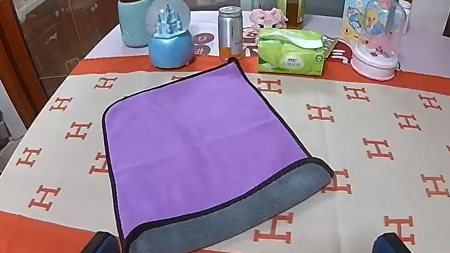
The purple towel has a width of 29.3cm.
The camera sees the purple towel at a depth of 44.6cm.
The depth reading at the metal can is 58.4cm.
